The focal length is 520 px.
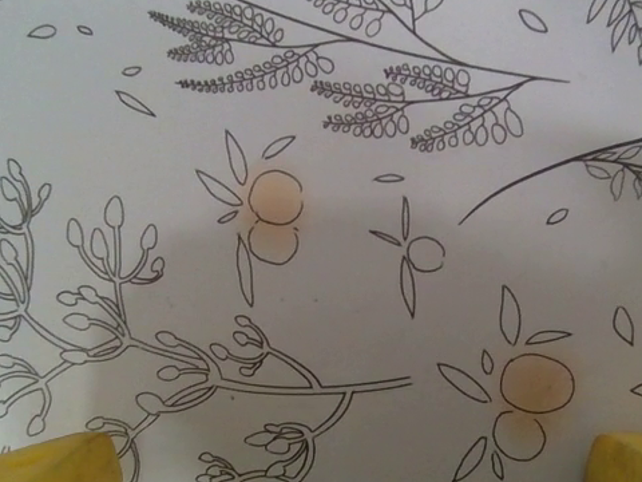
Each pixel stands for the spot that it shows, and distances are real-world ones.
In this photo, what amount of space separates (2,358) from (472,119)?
0.105 m

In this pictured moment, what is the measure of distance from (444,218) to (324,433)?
0.151 ft

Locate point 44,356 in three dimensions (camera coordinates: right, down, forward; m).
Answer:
(-0.056, 0.024, 0.110)

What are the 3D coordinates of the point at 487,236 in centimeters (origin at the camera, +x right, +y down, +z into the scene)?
(3.0, -0.1, 9.0)

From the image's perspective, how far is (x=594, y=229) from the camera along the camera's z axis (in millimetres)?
86

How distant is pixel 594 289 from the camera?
0.283 feet

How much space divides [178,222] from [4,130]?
4.1 cm

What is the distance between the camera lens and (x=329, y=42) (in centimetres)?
9.6

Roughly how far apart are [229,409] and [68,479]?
0.099ft

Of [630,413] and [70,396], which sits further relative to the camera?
[70,396]

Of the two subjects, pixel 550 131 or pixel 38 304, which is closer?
pixel 550 131

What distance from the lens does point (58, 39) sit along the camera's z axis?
0.353 ft

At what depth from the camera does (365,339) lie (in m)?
0.095

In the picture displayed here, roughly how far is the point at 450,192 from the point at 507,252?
15 mm

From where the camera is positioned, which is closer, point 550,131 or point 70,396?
point 550,131

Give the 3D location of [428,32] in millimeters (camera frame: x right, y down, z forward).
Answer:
(19, -37, 92)

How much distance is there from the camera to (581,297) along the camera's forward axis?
0.285 feet

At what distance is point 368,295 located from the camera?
0.312 feet

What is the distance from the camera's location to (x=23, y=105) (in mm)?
110

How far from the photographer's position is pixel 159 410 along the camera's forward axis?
0.343 feet
